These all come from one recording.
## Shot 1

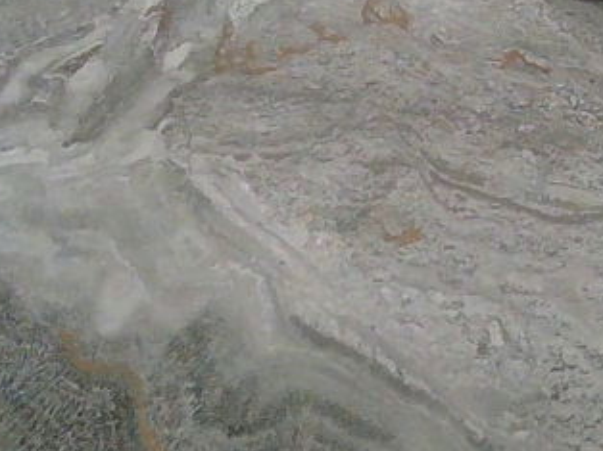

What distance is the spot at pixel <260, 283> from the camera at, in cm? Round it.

17

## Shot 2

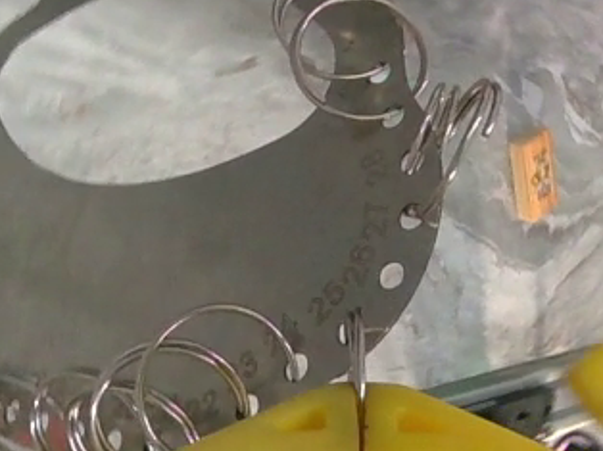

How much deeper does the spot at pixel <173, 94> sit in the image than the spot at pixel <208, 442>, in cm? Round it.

26

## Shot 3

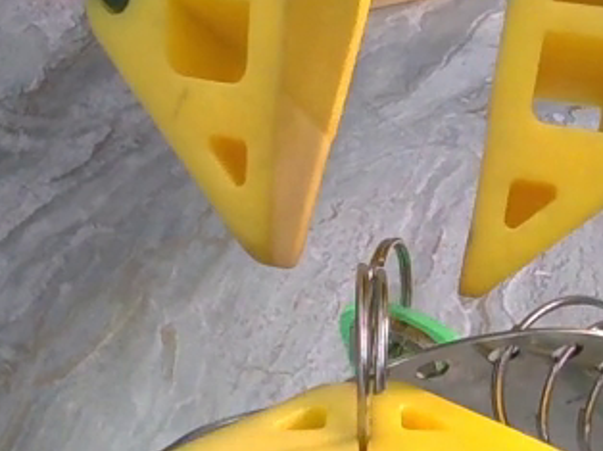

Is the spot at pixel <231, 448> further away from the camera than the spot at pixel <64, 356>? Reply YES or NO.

NO

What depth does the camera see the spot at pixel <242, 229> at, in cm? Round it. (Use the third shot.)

9

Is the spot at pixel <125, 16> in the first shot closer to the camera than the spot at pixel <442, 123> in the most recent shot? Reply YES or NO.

YES

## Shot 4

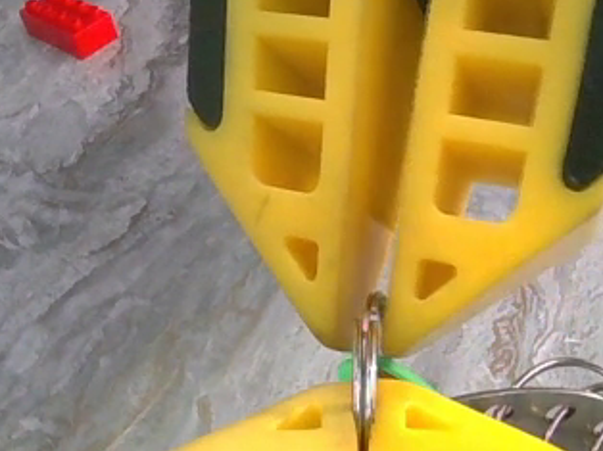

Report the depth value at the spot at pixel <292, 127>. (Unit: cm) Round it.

10

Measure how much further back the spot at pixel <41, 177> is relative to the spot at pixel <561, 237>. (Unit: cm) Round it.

33

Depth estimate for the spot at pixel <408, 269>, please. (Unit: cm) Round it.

10

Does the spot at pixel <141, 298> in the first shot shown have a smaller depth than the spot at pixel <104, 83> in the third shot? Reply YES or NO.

YES

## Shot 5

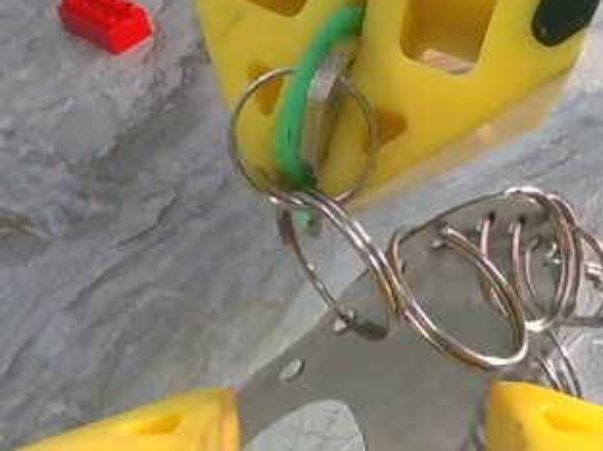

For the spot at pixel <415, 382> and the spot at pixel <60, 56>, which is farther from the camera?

spot at pixel <60, 56>

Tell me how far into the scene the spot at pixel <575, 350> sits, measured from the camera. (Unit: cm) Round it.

30

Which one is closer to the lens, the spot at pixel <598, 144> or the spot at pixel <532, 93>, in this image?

spot at pixel <532, 93>

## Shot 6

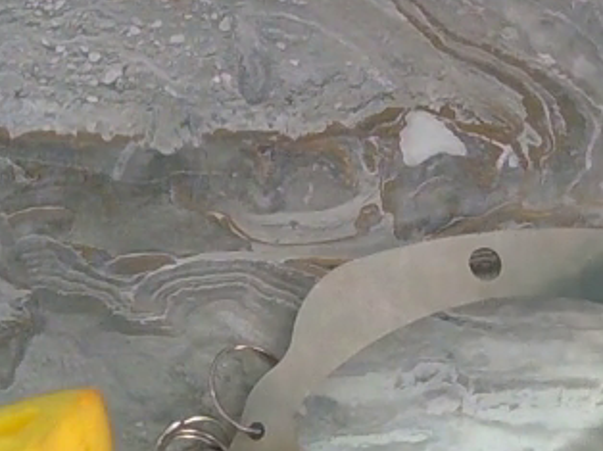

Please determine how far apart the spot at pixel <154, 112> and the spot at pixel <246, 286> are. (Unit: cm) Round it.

6

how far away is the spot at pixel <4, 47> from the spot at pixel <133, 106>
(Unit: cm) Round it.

4

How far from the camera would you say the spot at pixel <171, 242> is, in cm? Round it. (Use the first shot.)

18

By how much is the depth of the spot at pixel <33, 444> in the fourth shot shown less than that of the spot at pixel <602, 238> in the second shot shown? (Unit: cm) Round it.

30

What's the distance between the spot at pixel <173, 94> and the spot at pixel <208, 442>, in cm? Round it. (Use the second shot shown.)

27

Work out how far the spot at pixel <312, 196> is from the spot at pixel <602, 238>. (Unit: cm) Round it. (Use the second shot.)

32

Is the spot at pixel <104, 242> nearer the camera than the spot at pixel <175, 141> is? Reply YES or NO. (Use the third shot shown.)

NO

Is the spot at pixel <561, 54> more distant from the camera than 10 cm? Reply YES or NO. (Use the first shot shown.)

YES

